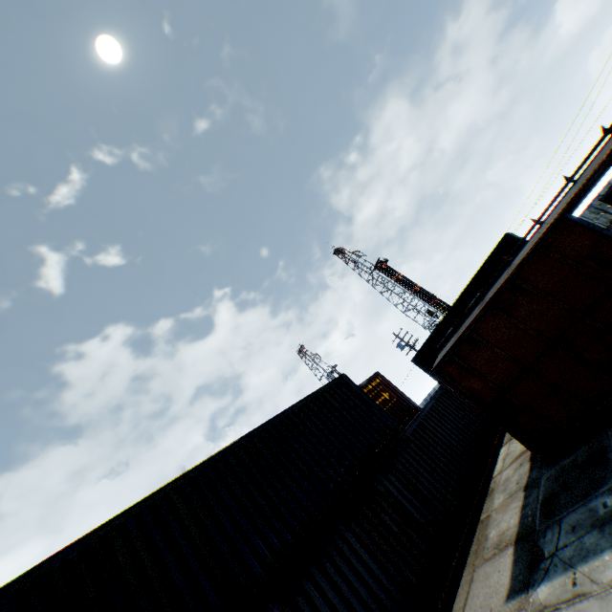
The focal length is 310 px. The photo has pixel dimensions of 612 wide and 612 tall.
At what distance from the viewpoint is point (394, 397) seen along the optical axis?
16453 millimetres

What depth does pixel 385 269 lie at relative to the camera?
59.8 meters

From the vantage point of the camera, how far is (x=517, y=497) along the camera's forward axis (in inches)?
315

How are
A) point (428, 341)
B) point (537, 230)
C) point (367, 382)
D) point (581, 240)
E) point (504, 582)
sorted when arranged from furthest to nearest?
1. point (428, 341)
2. point (367, 382)
3. point (537, 230)
4. point (581, 240)
5. point (504, 582)

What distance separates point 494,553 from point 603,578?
3390 mm

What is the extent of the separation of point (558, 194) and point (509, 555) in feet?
27.8

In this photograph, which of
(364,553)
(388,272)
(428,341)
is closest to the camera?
(364,553)

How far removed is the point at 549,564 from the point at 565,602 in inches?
37.0

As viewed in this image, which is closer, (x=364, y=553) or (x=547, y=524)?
(x=547, y=524)

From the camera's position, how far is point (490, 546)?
7438 millimetres

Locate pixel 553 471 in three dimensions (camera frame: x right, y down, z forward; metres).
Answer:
(6.00, 4.03, 7.43)

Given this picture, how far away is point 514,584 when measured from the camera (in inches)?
224

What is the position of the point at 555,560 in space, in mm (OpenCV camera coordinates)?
(4290, 4389, 5270)

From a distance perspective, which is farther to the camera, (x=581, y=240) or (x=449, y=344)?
(x=449, y=344)

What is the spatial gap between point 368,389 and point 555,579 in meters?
11.2

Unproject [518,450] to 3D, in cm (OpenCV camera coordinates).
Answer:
(715, 487, 1029)

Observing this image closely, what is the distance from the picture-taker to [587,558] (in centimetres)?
472

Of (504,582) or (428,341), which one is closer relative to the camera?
(504,582)

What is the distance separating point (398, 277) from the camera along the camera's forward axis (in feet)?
192

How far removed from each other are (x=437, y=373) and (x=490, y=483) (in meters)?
4.79

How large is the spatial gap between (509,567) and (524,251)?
688 cm

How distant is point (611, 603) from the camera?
390 centimetres

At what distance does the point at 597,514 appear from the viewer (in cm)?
521
